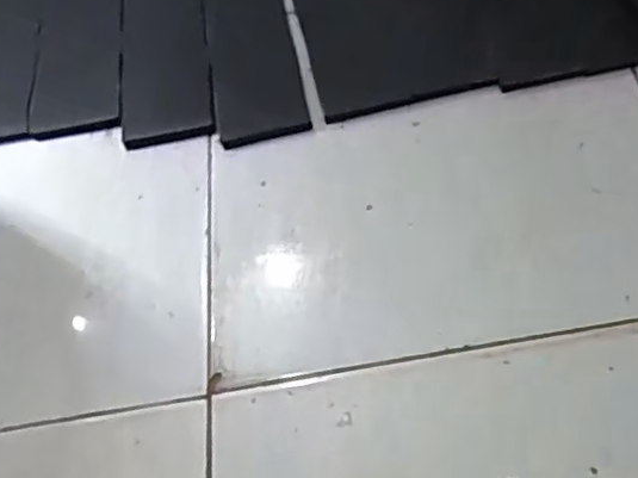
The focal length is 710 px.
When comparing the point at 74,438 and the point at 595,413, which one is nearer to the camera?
the point at 595,413

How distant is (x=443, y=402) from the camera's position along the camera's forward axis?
490 millimetres

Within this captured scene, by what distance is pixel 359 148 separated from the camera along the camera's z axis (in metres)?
0.63

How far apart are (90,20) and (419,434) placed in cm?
53.9

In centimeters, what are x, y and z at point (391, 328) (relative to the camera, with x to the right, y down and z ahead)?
(5.5, 6.8, 53.7)

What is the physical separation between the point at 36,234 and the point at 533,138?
1.411 ft

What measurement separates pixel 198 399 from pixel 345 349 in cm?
11.1

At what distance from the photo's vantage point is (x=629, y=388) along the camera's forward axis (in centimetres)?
47.7

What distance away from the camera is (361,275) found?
0.56 m

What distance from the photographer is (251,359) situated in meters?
0.54

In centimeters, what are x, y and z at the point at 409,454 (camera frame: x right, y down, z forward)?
(6.1, 14.4, 47.8)

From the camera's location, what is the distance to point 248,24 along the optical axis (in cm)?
73.2

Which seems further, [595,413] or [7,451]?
[7,451]

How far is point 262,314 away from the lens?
1.832 ft

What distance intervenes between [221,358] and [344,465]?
125 mm

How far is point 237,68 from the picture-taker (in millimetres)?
692

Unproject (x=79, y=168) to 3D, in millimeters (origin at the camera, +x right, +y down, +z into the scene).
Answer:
(-212, -64, 666)

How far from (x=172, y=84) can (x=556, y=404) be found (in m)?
0.45

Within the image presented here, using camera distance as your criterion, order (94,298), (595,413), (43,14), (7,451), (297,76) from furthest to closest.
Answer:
(43,14)
(297,76)
(94,298)
(7,451)
(595,413)

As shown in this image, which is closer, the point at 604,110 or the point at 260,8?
the point at 604,110

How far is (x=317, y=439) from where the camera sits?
1.638 feet

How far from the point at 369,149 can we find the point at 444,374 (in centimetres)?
22.1

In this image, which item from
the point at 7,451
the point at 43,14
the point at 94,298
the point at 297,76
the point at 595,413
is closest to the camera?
the point at 595,413
